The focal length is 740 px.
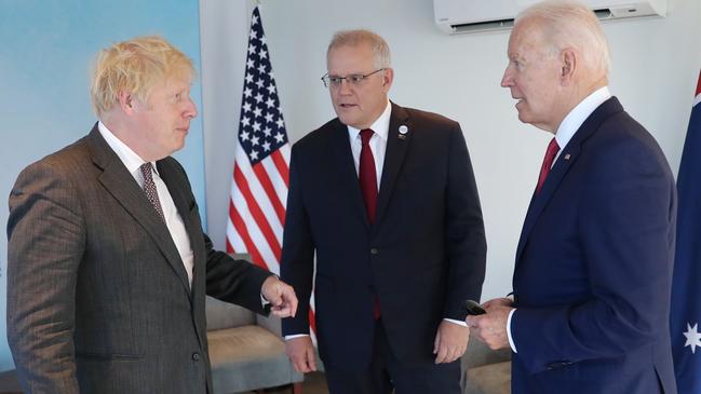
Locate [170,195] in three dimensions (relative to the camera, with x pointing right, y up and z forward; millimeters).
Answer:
(-490, 3, 2021)

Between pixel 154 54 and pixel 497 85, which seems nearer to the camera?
pixel 154 54

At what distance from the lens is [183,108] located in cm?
189

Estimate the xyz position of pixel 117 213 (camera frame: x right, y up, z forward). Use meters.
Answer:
(-0.55, -0.04, 1.76)

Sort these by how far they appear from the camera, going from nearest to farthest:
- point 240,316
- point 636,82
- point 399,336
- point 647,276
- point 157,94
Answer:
point 647,276 < point 157,94 < point 399,336 < point 636,82 < point 240,316

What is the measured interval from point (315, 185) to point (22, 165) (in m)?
2.46

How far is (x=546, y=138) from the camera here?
4.02 m

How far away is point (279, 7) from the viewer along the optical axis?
4988 millimetres

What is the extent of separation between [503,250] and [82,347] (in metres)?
2.91

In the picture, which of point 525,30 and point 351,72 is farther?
point 351,72

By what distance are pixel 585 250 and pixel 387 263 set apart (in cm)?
90

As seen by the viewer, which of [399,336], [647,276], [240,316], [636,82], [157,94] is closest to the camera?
[647,276]

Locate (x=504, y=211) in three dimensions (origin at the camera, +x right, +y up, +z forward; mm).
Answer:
(873, -79, 4211)

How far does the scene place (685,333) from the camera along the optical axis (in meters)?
3.19

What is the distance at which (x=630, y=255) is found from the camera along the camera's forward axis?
1527 millimetres

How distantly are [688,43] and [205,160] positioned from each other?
117 inches

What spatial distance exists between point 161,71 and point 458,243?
44.9 inches

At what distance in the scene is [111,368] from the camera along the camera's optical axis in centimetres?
176

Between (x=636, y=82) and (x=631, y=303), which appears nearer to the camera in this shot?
(x=631, y=303)

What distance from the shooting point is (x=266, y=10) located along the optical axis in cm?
507

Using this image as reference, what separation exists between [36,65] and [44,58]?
6 centimetres

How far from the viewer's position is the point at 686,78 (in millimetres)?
3516

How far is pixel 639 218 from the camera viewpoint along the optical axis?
152cm
